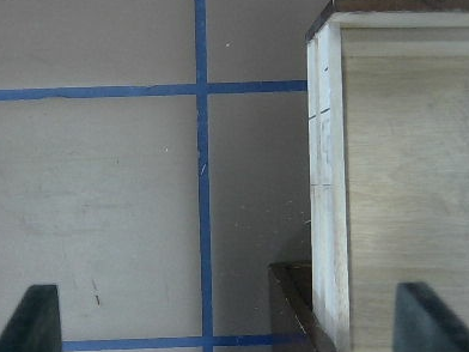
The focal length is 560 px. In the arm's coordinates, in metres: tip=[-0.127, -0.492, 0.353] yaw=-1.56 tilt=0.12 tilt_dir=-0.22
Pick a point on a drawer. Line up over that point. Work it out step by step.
Drawer: pixel (440, 192)
Spot straight below the gripper: (198, 161)
Offset right in the picture ≈ 0.170 m
Offset up in the picture ≈ -0.013 m
Picture right, in the arm's axes = (cos(yaw), sin(yaw)) = (cos(-1.56), sin(-1.56)) = (0.011, -1.000)
Picture up, in the arm's axes = (-sin(yaw), cos(yaw)) = (1.000, 0.011)
Move = offset right × picture right + offset up × picture up = 0.170 × (0.011, -1.000) + (-0.013) × (1.000, 0.011) = (-0.011, -0.170) m
New position = tip + move = (-0.127, -0.492) + (-0.011, -0.170) = (-0.138, -0.662) m
Distance to move = √((-0.011)² + (-0.170)²) = 0.170 m
Lined up already (within 0.02 m)? 0.170 ≥ 0.02, so no
